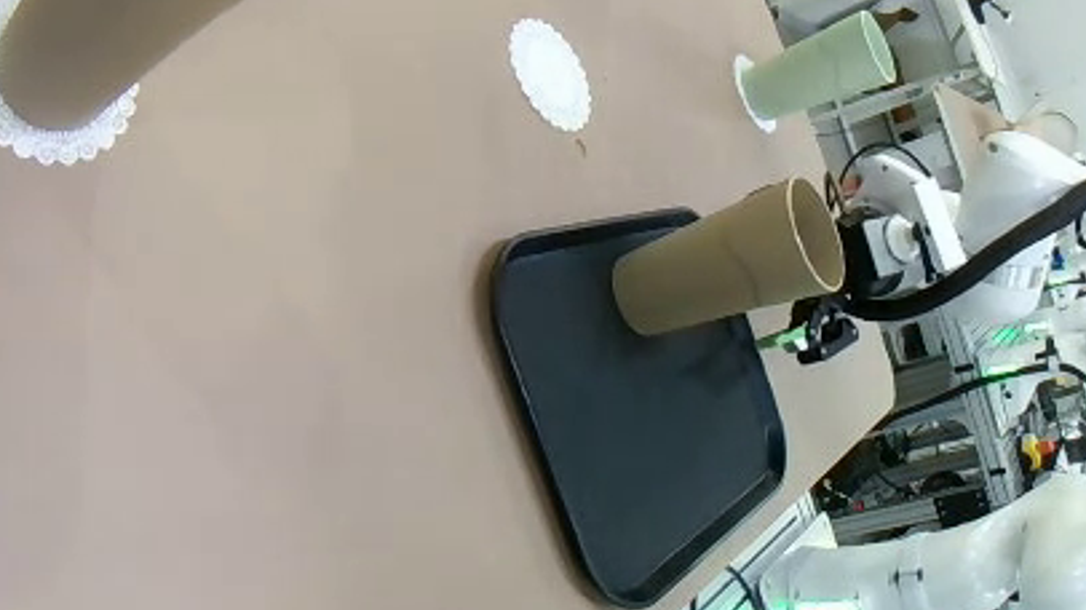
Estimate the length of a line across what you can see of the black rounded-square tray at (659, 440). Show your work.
Real size ≈ 26.3 cm
Edges: (587, 226), (698, 558)
Size in pixels = sqrt((698 - 587)^2 + (558 - 226)^2) = 350 px
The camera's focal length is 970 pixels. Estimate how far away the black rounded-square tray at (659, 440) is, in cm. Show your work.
Depth = focal length * real size / size in pixels = 970 * 26.3 / 350 = 72.9 cm
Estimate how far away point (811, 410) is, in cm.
100.0
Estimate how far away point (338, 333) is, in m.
0.493
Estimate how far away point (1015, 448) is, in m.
2.581
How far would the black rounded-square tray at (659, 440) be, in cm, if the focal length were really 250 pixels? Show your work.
Depth = focal length * real size / size in pixels = 250 * 26.3 / 350 = 18.8 cm
